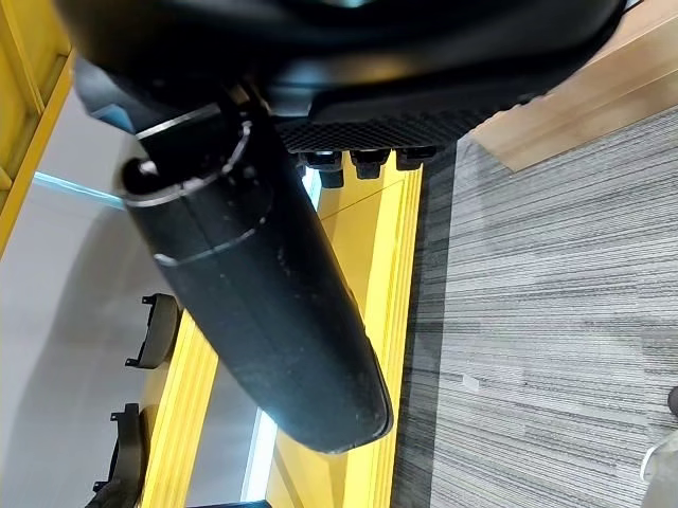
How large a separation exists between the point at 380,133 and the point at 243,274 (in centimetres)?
4.3

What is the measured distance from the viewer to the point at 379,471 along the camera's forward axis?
0.611 m

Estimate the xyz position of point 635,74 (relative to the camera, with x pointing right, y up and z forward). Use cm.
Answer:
(47.1, 30.1, 49.8)

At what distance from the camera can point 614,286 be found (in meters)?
0.561

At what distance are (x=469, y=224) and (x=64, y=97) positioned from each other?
97.8 cm

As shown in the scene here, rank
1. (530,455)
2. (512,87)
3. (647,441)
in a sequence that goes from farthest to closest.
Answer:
(530,455)
(647,441)
(512,87)

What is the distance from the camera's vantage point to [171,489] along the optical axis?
443 mm

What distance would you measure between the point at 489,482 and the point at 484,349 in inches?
10.14

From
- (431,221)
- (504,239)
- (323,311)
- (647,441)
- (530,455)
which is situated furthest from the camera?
(431,221)

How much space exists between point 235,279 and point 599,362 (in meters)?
0.696

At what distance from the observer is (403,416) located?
2.809ft

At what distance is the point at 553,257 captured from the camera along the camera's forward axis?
2.165ft

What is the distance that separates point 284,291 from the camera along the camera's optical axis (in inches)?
2.64

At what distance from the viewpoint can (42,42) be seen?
0.586 meters

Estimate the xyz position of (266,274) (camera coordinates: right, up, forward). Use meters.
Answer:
(-0.014, -0.002, 0.064)

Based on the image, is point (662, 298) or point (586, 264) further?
point (586, 264)

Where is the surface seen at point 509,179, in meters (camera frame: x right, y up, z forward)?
(0.427, 0.213, 0.799)

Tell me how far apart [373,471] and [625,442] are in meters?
0.416

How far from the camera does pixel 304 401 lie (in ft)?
0.276

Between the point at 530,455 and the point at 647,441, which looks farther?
the point at 530,455

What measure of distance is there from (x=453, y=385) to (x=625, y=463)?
0.325 meters

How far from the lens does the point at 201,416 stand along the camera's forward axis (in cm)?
47.1

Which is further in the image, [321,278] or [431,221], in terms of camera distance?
[431,221]
